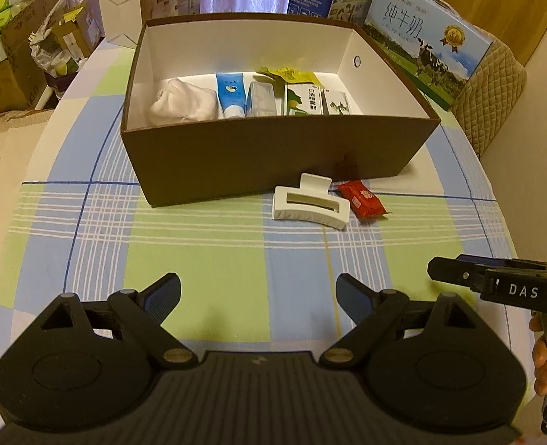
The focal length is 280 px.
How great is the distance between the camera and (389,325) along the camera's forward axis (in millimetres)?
77

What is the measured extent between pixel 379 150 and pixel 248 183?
0.525ft

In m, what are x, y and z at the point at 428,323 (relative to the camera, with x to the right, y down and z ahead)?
(0.048, 0.031, 0.071)

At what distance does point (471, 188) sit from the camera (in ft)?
1.34

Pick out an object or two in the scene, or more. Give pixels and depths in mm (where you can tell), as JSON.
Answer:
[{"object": "quilted cover", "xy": [494, 94]}, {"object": "blue tube", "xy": [231, 94], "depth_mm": 378}, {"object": "white cloth", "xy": [183, 101], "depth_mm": 312}, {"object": "white carton", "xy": [126, 9], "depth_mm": 344}, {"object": "grey case", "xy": [261, 99], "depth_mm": 319}, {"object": "brown box", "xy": [266, 160], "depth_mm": 271}]

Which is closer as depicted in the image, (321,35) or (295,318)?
(295,318)

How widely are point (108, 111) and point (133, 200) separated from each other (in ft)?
0.58

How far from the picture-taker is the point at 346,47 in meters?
0.41

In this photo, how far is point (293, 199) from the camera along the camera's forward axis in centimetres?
31.4

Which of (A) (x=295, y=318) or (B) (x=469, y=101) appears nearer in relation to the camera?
(A) (x=295, y=318)

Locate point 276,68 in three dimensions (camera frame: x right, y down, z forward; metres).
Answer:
(0.008, -0.272, 0.434)

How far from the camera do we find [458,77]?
430mm

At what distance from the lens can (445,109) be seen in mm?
504

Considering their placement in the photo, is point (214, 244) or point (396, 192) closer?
point (214, 244)

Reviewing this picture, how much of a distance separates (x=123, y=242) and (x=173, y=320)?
4.06 inches

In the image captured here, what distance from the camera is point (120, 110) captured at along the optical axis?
35.0cm

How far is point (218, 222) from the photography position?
11.91 inches

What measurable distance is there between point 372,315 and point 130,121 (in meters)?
0.24
